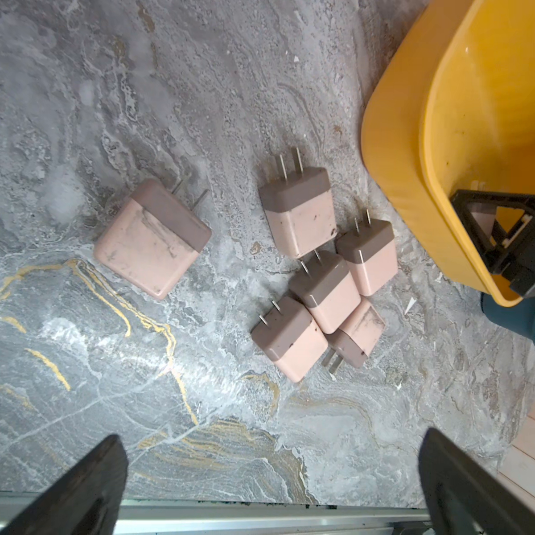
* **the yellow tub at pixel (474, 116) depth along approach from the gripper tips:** 0.245 m
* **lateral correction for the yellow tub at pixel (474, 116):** right
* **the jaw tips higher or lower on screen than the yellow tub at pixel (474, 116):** lower
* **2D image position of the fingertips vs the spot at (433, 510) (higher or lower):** higher
